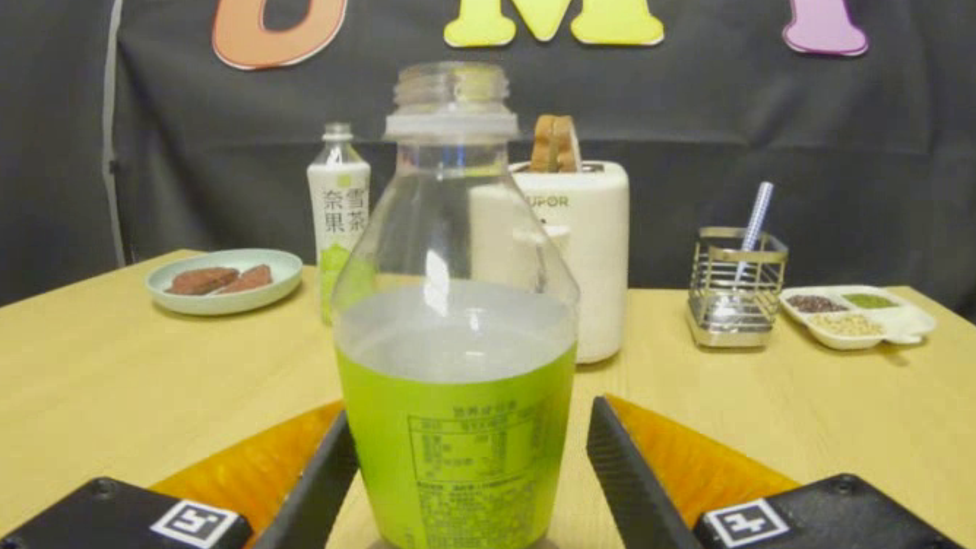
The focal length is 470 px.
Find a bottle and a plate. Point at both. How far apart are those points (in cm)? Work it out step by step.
Bottle: pixel (456, 289), depth ≈ 10.7 cm
Plate: pixel (241, 257), depth ≈ 59.3 cm
Gap in the image plane ≈ 32.6 cm
Depth gap = 59.3 - 10.7 = 48.6 cm
Distance = √(gap in the image plane² + depth gap²) = √(32.6² + 48.6²) = 58.5 cm
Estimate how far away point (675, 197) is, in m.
0.617
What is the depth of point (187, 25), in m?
0.716
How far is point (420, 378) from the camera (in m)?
0.100
